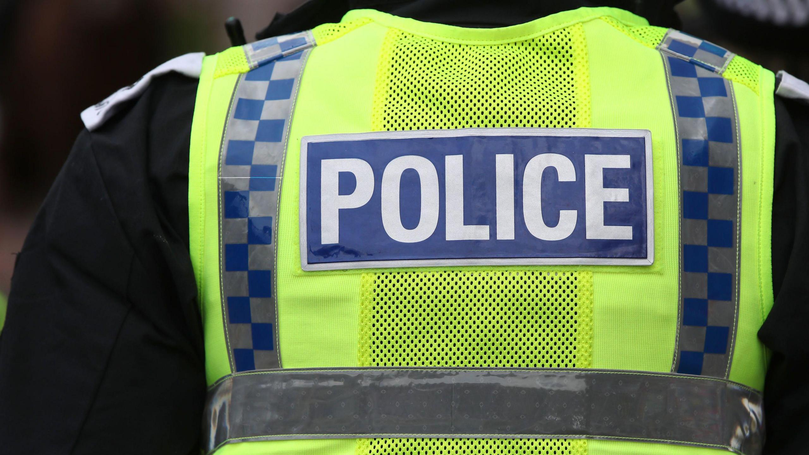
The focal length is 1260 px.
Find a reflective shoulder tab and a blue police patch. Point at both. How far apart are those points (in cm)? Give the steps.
Reflective shoulder tab: pixel (138, 87), depth ≈ 106.7 cm
Blue police patch: pixel (475, 198), depth ≈ 98.8 cm
Offset across the image ≈ 29.6 cm
Depth offset = 106.7 − 98.8 = 7.9 cm
Distance = √(offset across the image² + depth offset²) = √(29.6² + 7.9²) = 30.6 cm
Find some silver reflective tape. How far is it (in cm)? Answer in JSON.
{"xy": [482, 408], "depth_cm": 98.2}
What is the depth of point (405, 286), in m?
0.989
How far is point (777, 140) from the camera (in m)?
1.021
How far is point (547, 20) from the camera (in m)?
1.057
